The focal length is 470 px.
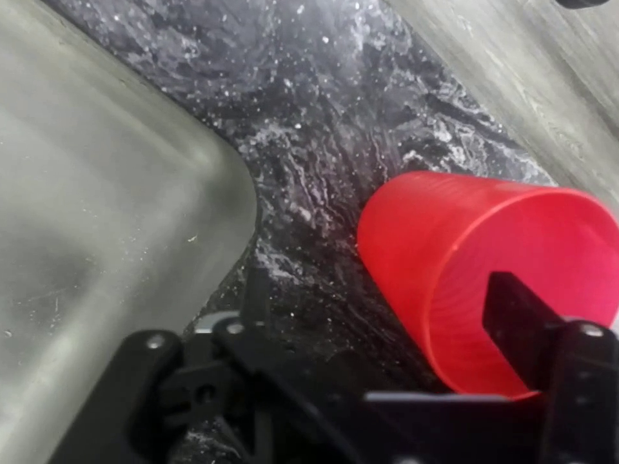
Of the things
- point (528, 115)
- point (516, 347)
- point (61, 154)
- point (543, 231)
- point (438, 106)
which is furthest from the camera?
point (528, 115)

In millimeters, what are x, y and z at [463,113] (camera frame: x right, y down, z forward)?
(72, -56, 225)

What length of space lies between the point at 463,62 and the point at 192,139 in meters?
1.003

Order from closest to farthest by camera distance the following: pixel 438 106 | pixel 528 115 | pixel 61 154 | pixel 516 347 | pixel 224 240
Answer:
pixel 516 347, pixel 438 106, pixel 224 240, pixel 61 154, pixel 528 115

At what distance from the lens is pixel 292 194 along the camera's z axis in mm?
216

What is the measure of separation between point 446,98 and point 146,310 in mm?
246

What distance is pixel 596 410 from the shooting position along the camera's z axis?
8.5 cm

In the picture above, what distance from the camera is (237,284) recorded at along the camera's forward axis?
0.222 metres

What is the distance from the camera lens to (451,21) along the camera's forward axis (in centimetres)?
111.0

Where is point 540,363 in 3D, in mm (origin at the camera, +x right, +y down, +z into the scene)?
(64, 37, 134)

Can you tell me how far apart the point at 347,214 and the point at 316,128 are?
0.043 m

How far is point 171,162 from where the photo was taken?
0.327 m

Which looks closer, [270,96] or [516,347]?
[516,347]

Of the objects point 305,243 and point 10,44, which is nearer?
point 305,243

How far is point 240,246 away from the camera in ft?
0.768

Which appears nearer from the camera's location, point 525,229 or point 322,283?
point 525,229

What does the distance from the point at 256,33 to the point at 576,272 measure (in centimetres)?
15.1

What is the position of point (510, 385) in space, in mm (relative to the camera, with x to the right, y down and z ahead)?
(69, 53, 165)

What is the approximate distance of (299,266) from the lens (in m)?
0.227

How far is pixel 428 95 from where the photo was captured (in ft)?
0.715

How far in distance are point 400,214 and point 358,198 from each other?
0.042 metres

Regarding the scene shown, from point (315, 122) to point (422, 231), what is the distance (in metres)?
0.075

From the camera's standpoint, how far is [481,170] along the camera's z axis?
235 millimetres
